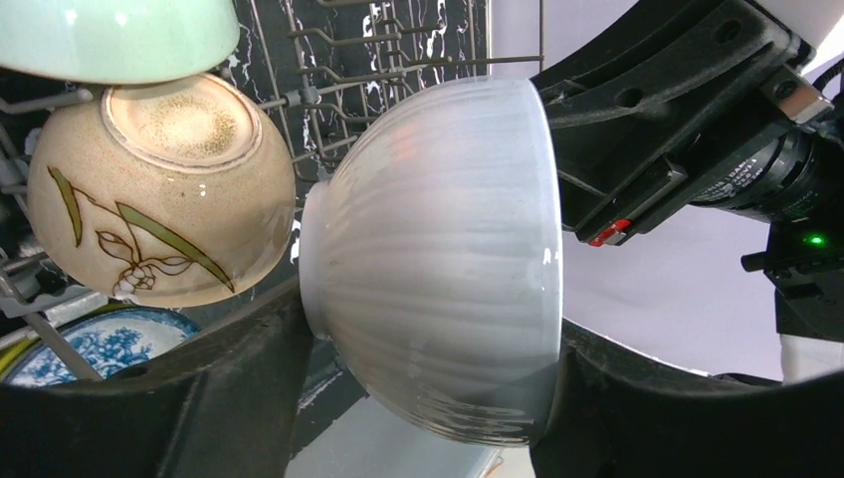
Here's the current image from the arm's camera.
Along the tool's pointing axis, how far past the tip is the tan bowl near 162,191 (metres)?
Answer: 0.04m
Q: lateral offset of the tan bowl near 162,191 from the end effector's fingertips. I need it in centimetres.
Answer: Left 9cm
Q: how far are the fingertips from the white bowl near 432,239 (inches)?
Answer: 2in
